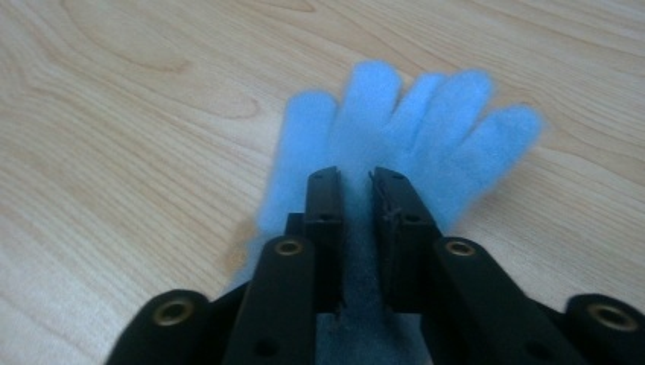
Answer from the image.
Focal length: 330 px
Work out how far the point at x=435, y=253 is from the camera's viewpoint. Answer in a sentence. It's roughly 6.8 cm from the lens.
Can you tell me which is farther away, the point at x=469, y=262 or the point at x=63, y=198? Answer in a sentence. The point at x=63, y=198, it's more distant.
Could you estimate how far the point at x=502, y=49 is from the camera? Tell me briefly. 14.9 cm, roughly.
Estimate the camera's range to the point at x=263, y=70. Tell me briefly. Somewhere near 14.4 cm.
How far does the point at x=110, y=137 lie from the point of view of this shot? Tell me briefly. Maybe 13.0 cm.
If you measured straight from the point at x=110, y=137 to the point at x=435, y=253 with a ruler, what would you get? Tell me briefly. Looks like 12.8 cm.
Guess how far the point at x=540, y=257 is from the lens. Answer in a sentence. That's 10.8 cm.
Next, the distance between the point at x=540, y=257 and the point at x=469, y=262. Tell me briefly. approx 6.1 cm
